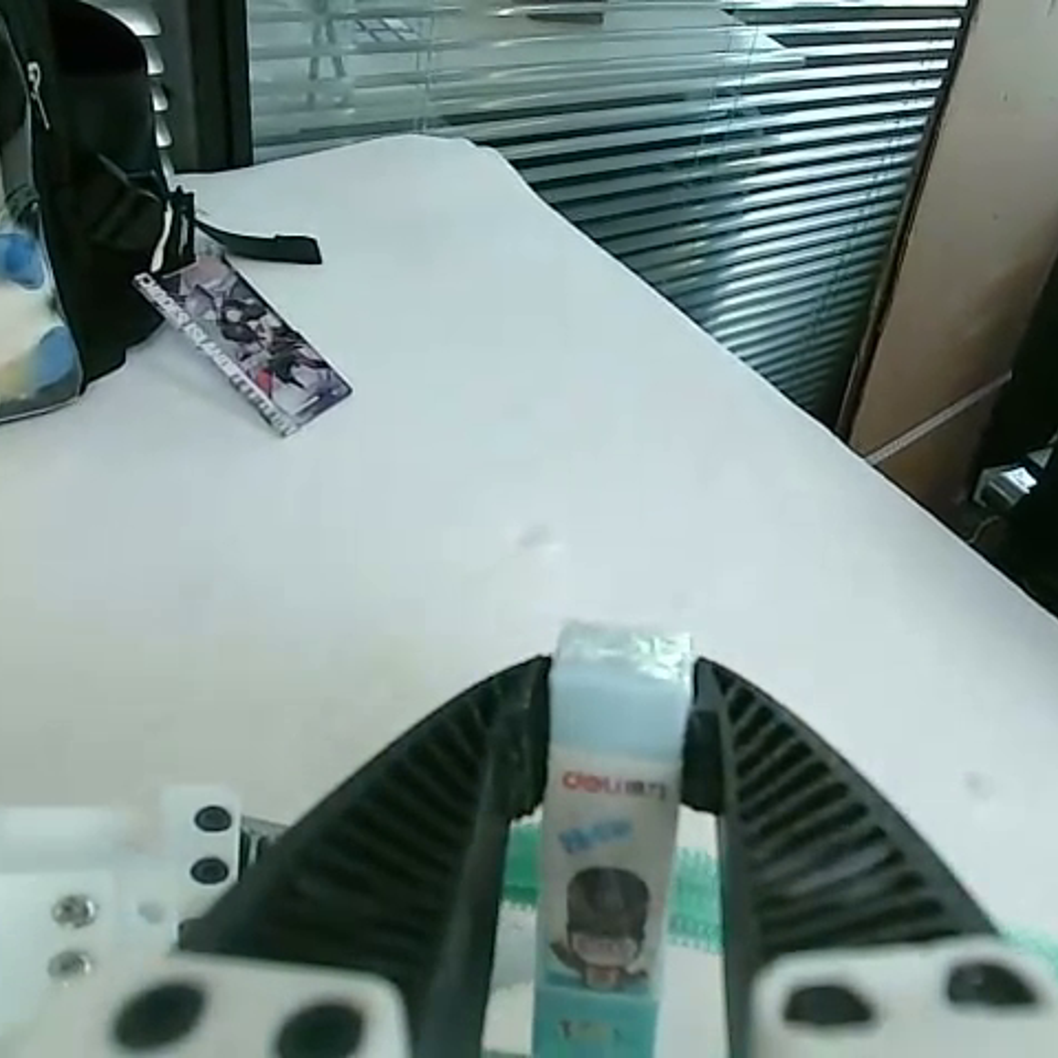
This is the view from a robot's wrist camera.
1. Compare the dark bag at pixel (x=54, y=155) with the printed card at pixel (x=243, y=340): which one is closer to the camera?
the dark bag
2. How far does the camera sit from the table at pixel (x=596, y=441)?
553 millimeters
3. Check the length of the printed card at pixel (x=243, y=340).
101 millimeters
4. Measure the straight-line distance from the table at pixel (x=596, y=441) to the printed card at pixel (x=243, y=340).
189 millimeters
